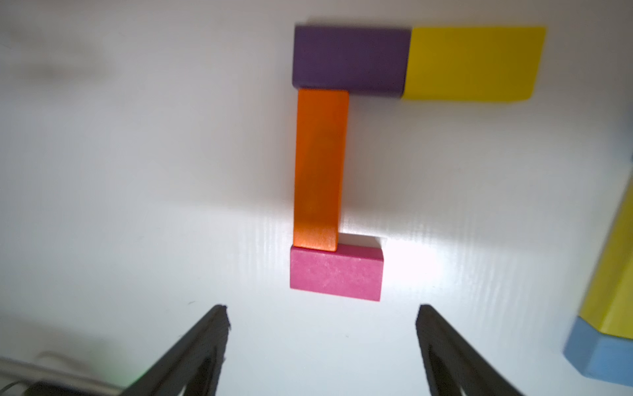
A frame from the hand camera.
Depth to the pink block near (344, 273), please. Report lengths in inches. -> 5.5 inches
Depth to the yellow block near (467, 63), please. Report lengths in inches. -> 4.4 inches
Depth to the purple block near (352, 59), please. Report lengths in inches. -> 4.6 inches
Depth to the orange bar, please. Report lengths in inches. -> 4.8 inches
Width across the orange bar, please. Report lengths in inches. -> 1.1 inches
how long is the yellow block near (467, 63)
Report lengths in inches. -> 2.4 inches
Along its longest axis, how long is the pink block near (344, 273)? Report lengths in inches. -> 2.3 inches
